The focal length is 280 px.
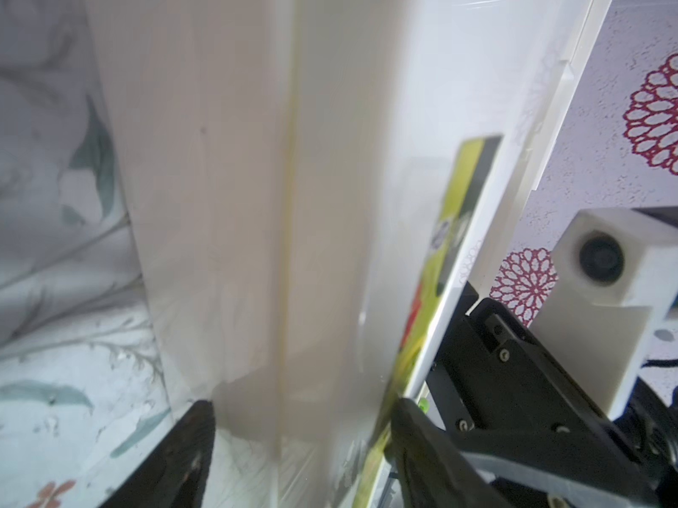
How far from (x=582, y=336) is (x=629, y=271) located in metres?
0.044

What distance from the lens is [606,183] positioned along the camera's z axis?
58.8cm

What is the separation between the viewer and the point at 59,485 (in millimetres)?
99

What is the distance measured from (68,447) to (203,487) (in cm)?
6.4

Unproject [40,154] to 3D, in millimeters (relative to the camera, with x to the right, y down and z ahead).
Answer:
(-81, -25, 68)

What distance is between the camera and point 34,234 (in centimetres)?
7.2

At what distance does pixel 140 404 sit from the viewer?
0.384ft

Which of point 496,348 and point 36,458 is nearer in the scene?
point 36,458

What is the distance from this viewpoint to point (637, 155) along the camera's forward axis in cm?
56.6

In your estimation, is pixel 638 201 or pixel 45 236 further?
pixel 638 201

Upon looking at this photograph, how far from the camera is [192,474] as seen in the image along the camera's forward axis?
7.2 cm

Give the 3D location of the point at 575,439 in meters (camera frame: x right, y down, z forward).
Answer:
(0.095, 0.071, 0.127)

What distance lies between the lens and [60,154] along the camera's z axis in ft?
0.235

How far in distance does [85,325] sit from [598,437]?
19.7cm

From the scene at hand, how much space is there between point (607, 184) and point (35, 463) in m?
0.807

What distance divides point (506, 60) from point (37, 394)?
0.154m

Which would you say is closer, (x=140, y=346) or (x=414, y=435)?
(x=414, y=435)

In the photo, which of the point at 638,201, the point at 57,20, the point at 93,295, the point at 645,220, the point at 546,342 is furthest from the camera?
the point at 638,201

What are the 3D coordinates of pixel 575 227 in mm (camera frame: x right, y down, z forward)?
(93, -10, 124)

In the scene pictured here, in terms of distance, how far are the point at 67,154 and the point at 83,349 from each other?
63mm

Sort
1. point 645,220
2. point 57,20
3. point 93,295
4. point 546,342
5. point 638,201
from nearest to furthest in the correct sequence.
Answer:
point 57,20 < point 93,295 < point 645,220 < point 546,342 < point 638,201

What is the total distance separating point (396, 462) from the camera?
9.3 cm

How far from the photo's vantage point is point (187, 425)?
0.245 ft
